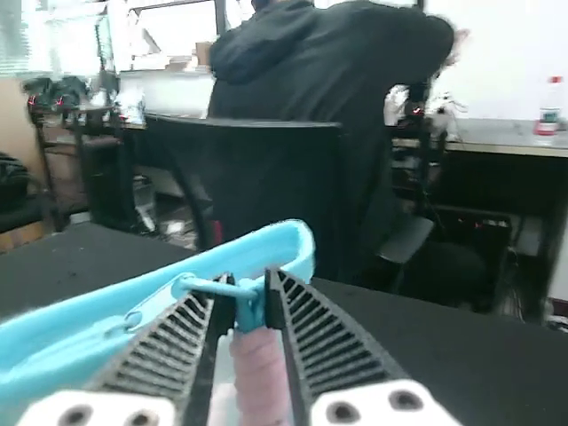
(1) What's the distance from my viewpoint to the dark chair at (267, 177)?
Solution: approx. 725 mm
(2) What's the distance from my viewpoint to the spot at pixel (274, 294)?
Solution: approx. 122 mm
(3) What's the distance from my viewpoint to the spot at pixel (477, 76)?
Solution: approx. 1477 mm
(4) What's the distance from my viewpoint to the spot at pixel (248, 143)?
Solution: approx. 705 mm
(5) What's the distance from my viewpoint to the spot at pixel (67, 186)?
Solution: approx. 2123 mm
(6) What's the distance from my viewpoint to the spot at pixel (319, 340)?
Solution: approx. 97 mm
